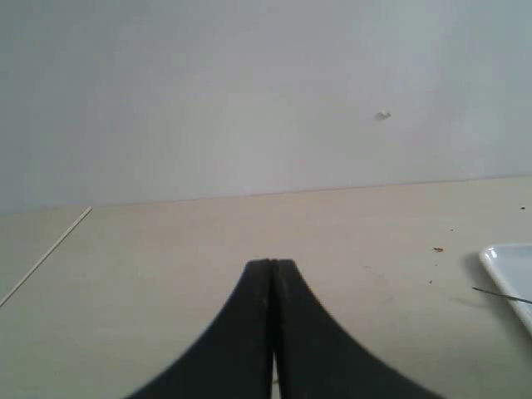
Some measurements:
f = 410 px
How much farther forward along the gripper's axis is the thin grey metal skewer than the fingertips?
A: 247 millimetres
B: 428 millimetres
A
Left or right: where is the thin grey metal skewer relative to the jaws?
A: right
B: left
A
